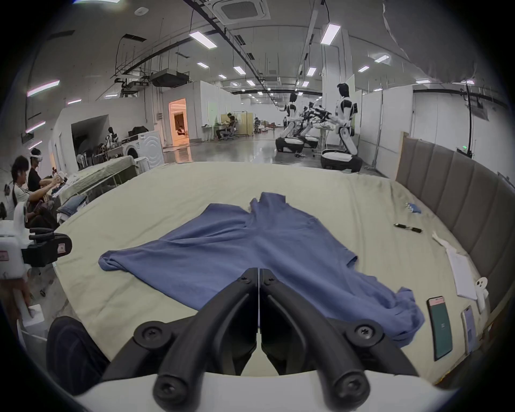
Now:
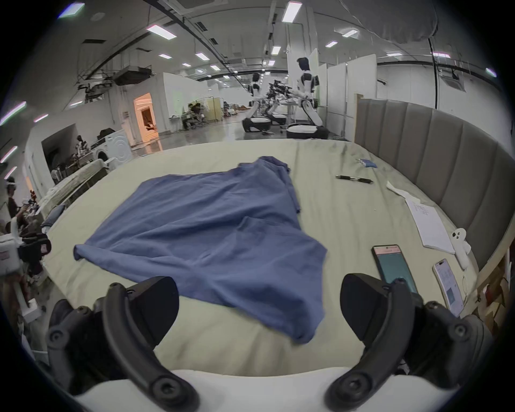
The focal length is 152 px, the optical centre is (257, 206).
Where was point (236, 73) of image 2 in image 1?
[269, 90]
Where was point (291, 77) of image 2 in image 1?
[325, 100]
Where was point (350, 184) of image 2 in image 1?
[406, 234]
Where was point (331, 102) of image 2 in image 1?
[365, 130]
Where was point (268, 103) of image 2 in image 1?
[301, 125]
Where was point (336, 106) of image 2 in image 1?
[369, 134]
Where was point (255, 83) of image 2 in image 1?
[292, 103]
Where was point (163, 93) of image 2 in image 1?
[198, 101]
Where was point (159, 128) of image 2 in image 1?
[190, 134]
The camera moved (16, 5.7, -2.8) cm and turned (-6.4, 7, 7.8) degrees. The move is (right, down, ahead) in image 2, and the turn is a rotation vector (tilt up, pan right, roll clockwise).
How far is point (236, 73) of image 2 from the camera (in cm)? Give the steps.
In image 1: (269, 90)
Lens distortion: too large to triangulate
Depth by eye ≈ 561.1 cm
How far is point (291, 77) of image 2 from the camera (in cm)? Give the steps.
In image 1: (325, 100)
Lens distortion: too large to triangulate
Depth by eye ≈ 422.8 cm
